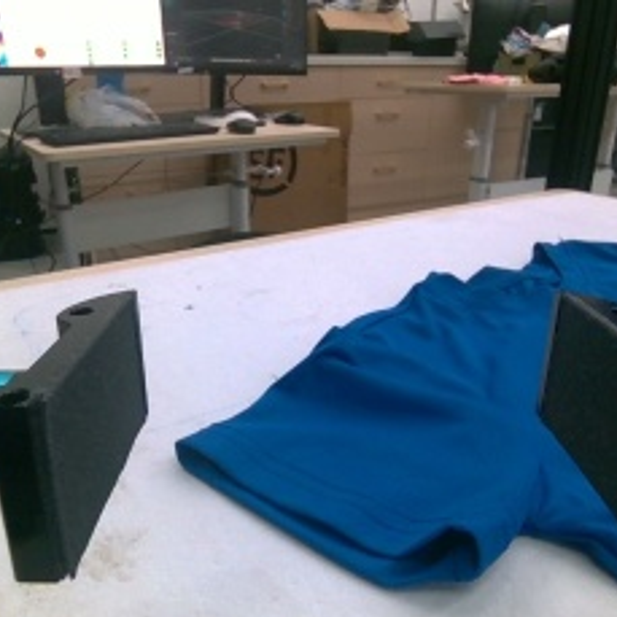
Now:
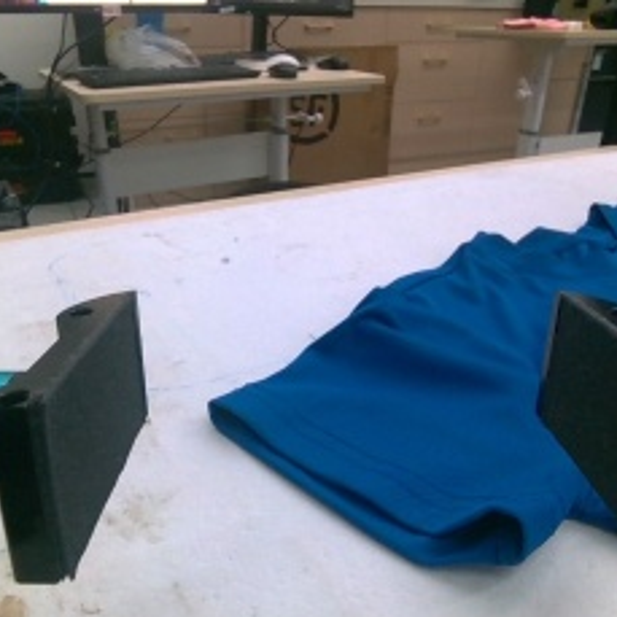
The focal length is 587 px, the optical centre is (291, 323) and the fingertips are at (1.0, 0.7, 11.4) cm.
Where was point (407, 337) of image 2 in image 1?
[365, 372]
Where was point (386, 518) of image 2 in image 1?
[350, 544]
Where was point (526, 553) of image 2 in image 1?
[482, 569]
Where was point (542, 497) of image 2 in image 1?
[496, 514]
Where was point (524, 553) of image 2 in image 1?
[479, 569]
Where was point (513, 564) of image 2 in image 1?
[470, 580]
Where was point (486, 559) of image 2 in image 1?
[446, 577]
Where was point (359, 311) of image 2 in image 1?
[319, 349]
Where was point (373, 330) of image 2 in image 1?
[333, 367]
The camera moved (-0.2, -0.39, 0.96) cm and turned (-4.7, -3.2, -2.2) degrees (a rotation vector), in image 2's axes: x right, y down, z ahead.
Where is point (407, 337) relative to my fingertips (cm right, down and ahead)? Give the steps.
Same point in image 1: (365, 372)
Lens distortion: small, but the parallax is too slight for a reliable depth
Depth by eye: about 24.3 cm
Right of the camera = (x - centre x) * depth / focal length = (407 - 291) * 24.3 / 587 = 4.8 cm
Down from the camera = (y - centre y) * depth / focal length = (337 - 323) * 24.3 / 587 = 0.6 cm
From the fingertips = (right, down, depth) - fingertips = (4.8, 0.6, 24.3) - (1.0, 0.7, 11.4) = (3.8, -0.1, 12.9) cm
Between the fingers? no
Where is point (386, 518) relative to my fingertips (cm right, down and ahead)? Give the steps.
Same point in image 1: (350, 544)
Lens distortion: small
Without the rotation = (350, 544) rotated by (4.7, 3.2, 2.2) degrees = (374, 494)
Disparity in y = 494 - 518 = -24 px
Pixels from centre = 494 - 323 = 171 px
Depth = (focal length * move down - pixels from centre * move ahead) / disparity = (587 * (-0.39) - 171 * 0.96) / (-24) = (-228.93 - 164.16) / (-24) = -393.09 / (-24) = 16.4 cm
Right of the camera = (x - centre x) * depth / focal length = (386 - 291) * 16.4 / 587 = 2.7 cm
Down from the camera = (y - centre y) * depth / focal length = (518 - 323) * 16.4 / 587 = 5.4 cm
From the fingertips = (right, down, depth) - fingertips = (2.7, 5.4, 16.4) - (1.0, 0.7, 11.4) = (1.7, 4.7, 5.0) cm
Between the fingers? no
